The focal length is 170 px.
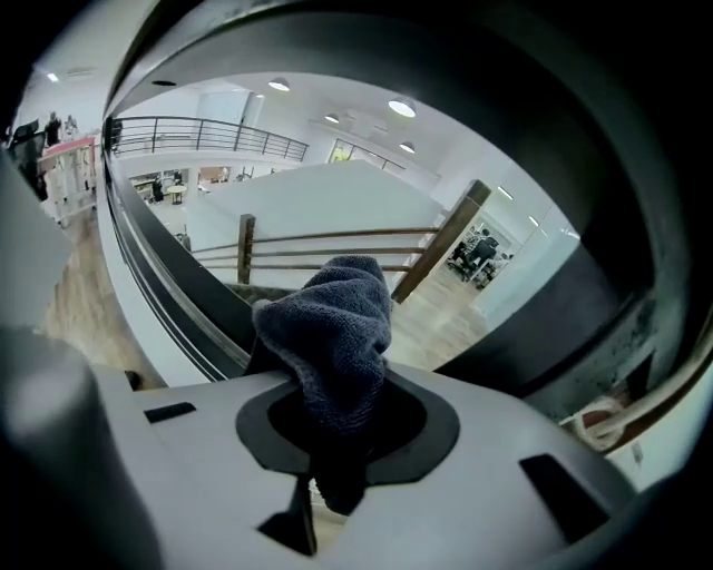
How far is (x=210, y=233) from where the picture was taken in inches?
92.30

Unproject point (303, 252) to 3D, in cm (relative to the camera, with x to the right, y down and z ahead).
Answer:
(-56.1, -32.5, 178.9)

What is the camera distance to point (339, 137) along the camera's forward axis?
18.879ft

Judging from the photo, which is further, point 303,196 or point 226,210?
point 226,210

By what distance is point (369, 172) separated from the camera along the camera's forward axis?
1.265m

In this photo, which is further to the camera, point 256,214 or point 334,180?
point 256,214

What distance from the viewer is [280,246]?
1.884 m

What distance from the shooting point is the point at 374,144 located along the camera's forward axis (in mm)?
5318

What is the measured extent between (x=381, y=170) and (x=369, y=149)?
611.1 cm

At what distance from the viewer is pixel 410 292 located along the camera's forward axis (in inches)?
59.53

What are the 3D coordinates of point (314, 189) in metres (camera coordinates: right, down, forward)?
(-0.387, -0.890, 1.489)

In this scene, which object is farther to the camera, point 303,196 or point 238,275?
point 238,275

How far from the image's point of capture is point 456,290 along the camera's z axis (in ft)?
8.836

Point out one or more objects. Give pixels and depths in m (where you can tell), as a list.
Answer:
- dark blue-grey cloth (329,317)
- handrail (443,242): 1.210 m

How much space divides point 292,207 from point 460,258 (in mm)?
3501

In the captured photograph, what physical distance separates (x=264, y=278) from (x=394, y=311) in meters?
1.819

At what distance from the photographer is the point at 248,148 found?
13.897 feet

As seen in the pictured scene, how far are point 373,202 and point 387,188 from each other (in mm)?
160
